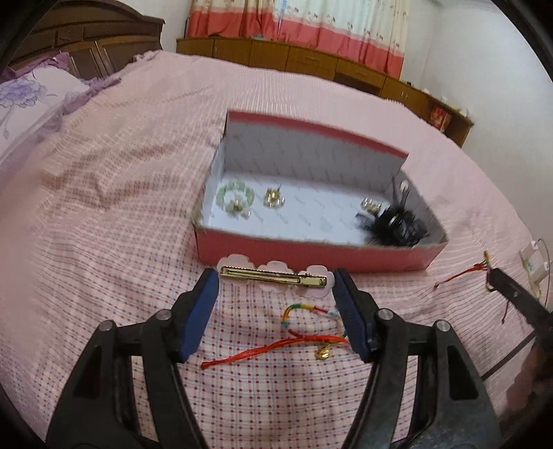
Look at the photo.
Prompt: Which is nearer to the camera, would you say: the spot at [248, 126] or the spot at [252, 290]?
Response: the spot at [252, 290]

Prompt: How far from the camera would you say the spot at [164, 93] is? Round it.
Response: roughly 50 cm

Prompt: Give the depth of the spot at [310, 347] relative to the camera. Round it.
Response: roughly 14 cm

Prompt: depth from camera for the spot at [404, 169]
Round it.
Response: roughly 40 cm

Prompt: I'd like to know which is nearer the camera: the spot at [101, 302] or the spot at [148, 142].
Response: the spot at [101, 302]

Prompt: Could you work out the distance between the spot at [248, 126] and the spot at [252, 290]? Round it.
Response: roughly 19 cm

